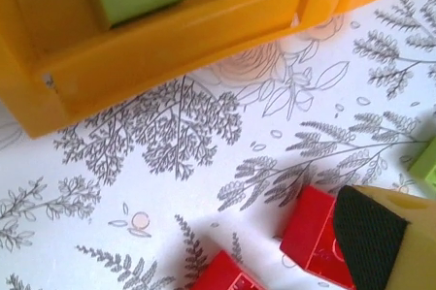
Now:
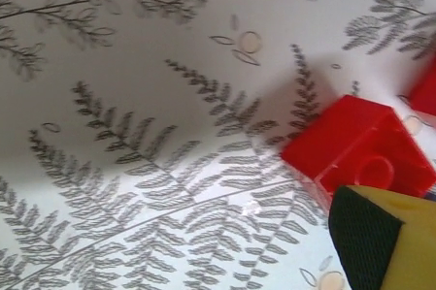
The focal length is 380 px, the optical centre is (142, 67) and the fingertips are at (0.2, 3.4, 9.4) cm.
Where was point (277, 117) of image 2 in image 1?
[173, 273]
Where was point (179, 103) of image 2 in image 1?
[91, 277]
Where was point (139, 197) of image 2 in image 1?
out of view
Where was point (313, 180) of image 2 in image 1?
out of view
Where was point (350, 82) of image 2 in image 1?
[229, 235]
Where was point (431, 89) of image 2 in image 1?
[294, 231]
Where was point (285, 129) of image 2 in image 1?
[183, 281]
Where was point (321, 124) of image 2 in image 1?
[206, 276]
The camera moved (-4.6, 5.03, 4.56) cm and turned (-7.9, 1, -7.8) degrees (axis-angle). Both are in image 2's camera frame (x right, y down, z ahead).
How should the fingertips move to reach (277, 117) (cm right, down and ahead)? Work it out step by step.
Match in image 1: (173, 273)
Lens distortion: small
Without the rotation = (173, 273) rotated by (7.9, -1, 7.8) degrees = (142, 211)
Parallax in x = 142 − 277 = -135 px
Pixels from centre = 142 − 142 = 0 px
Depth = (focal length × move right − pixels from centre × move ahead) ÷ parallax = (380 × (-4.6) − 0 × 4.56) ÷ (-135) = (-1748 − 0) ÷ (-135) = -1748 ÷ (-135) = 12.9 cm
Right of the camera = (x − centre x) × depth ÷ focal length = (277 − 142) × 12.9 ÷ 380 = 4.6 cm
Down from the camera = (y − centre y) × depth ÷ focal length = (117 − 67) × 12.9 ÷ 380 = 1.7 cm
From the fingertips = (right, down, depth) − fingertips = (4.6, 1.7, 12.9) − (0.2, 3.4, 9.4) = (4.4, -1.7, 3.5) cm
Would closing now pinch that exact spot? no
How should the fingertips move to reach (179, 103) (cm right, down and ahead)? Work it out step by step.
Match in image 1: (91, 277)
Lens distortion: small
Without the rotation = (91, 277) rotated by (7.9, -1, 7.8) degrees = (65, 205)
Parallax in x = 65 − 179 = -114 px
Pixels from centre = 65 − 142 = -77 px
Depth = (focal length × move right − pixels from centre × move ahead) ÷ parallax = (380 × (-4.6) − (-77) × 4.56) ÷ (-114) = (-1748 − (-351.12)) ÷ (-114) = -1396.88 ÷ (-114) = 12.3 cm
Right of the camera = (x − centre x) × depth ÷ focal length = (179 − 142) × 12.3 ÷ 380 = 1.2 cm
Down from the camera = (y − centre y) × depth ÷ focal length = (103 − 67) × 12.3 ÷ 380 = 1.2 cm
From the fingertips = (right, down, depth) − fingertips = (1.2, 1.2, 12.3) − (0.2, 3.4, 9.4) = (1.0, -2.2, 2.9) cm
Would closing now pinch that exact spot? no
